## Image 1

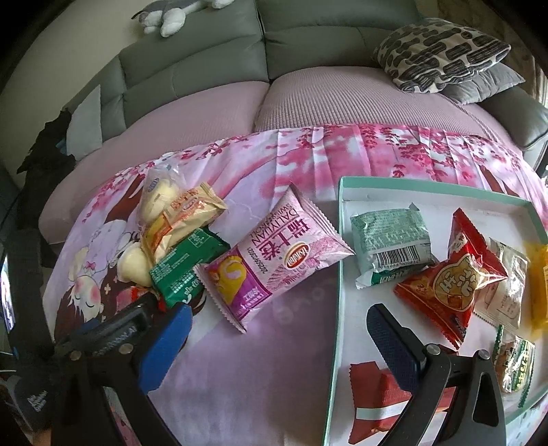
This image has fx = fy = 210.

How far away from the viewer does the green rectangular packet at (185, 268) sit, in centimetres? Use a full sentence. The distance from the camera to the green rectangular packet at (185, 268) comes out to 16.5cm.
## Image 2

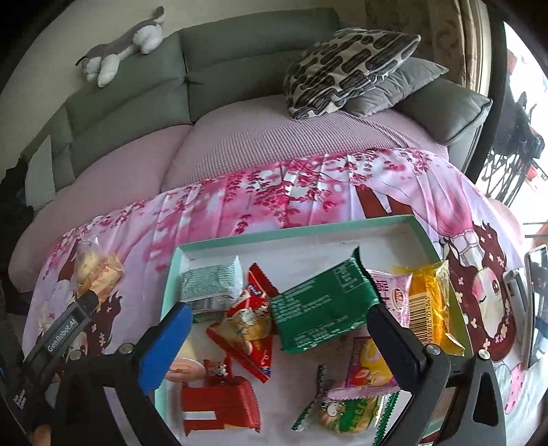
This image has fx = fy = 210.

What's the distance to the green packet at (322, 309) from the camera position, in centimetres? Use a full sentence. The distance between the lens and the green packet at (322, 309) is 13.0cm.
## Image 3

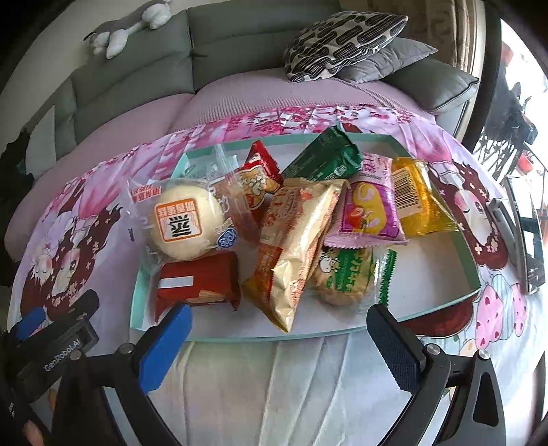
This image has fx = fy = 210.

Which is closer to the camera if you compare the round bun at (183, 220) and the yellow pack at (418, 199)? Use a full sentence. When the round bun at (183, 220) and the yellow pack at (418, 199) are compared by distance to the camera, the closer is the round bun.
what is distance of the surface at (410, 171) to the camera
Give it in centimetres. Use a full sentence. The camera sees the surface at (410, 171) at a depth of 16.3cm.
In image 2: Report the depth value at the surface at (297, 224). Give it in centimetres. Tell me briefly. The surface at (297, 224) appears at a camera distance of 26.7cm.
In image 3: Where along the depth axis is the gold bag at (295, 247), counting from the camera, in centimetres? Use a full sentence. As far as I can tell, the gold bag at (295, 247) is 11.7cm from the camera.
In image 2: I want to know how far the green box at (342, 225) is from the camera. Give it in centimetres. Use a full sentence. The image puts the green box at (342, 225) at a depth of 22.6cm.
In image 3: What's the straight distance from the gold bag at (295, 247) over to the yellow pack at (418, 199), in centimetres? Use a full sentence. Measured in 3D, the distance from the gold bag at (295, 247) to the yellow pack at (418, 199) is 12.1cm.
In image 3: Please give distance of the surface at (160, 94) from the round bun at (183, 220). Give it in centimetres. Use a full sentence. The 3D distance between the surface at (160, 94) and the round bun at (183, 220) comes to 98.9cm.
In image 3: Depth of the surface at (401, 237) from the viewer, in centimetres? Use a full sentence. Along the camera's viewing axis, the surface at (401, 237) is 14.2cm out.
